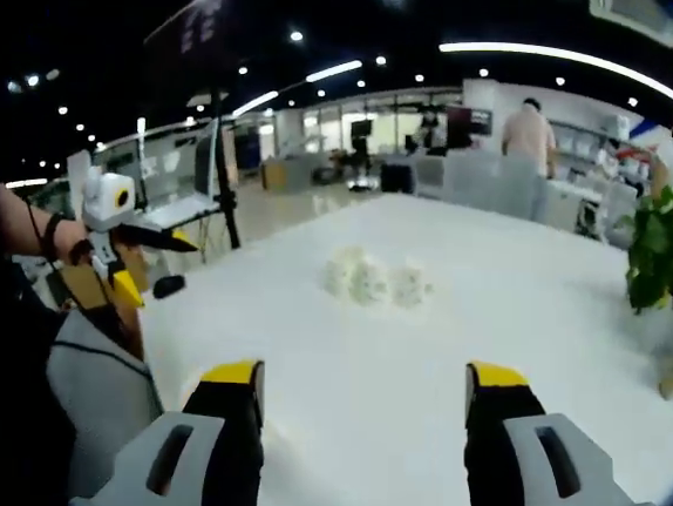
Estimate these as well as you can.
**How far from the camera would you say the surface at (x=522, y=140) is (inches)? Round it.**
61 in.

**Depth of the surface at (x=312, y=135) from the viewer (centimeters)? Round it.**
561 cm.

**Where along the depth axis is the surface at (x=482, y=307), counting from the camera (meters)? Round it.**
0.40 m.

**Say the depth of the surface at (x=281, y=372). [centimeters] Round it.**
31 cm.

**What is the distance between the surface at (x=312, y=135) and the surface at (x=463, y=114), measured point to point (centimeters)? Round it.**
406 cm.

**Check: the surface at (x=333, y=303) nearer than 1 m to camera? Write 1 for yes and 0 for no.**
1

